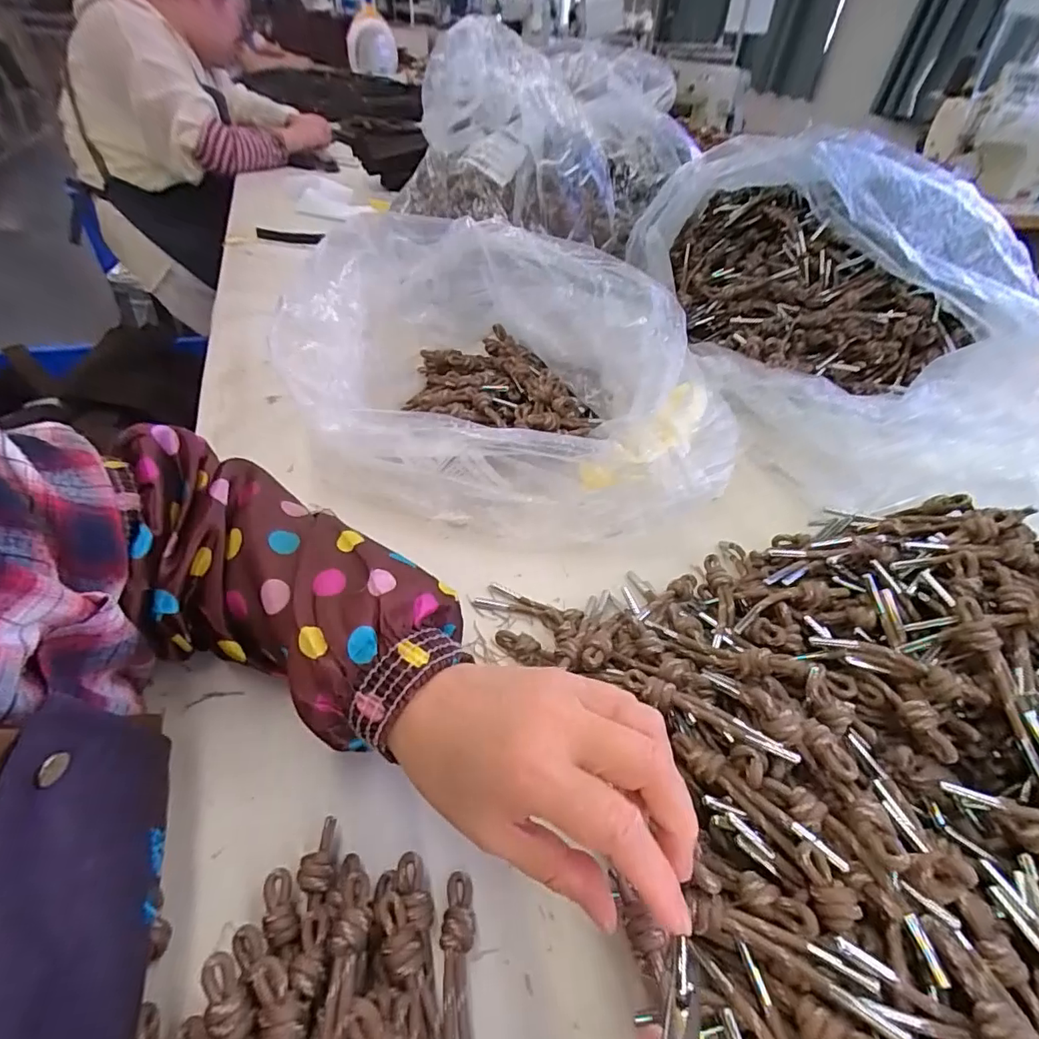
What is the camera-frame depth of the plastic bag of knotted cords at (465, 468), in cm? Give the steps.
Opposite edges: (274, 319), (738, 442)
True size across the line of sight ~ 41.2 cm
Size in pixels = sqrt((738 - 274)**2 + (442 - 319)**2) = 480 px
Focal length ~ 530 px
Distance = focal length * true size / size in pixels = 530 * 41.2 / 480 = 45.5 cm
